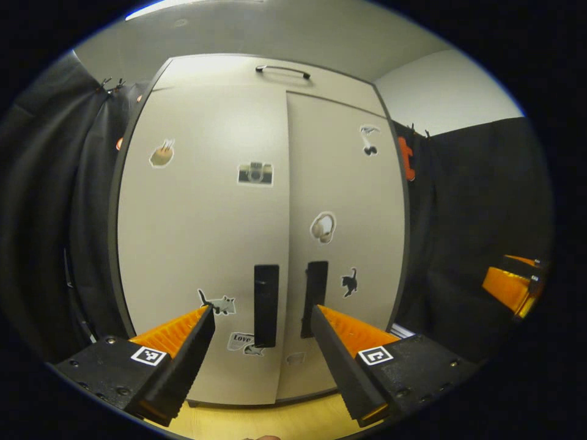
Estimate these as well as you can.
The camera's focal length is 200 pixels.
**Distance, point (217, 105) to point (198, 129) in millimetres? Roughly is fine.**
My estimate is 58 millimeters.

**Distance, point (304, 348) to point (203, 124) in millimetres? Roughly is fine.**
My estimate is 425 millimeters.

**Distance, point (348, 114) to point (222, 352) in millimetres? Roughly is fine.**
My estimate is 509 millimeters.

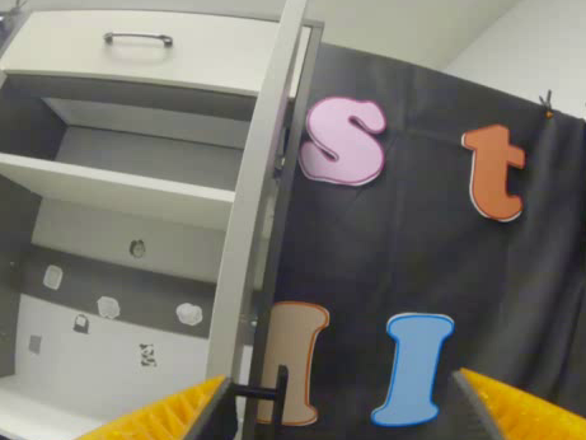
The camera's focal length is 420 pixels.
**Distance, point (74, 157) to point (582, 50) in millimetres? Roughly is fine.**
My estimate is 1678 millimeters.

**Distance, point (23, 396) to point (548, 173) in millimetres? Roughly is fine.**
My estimate is 1387 millimeters.

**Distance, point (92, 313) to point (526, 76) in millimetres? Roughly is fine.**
My estimate is 1827 millimeters.

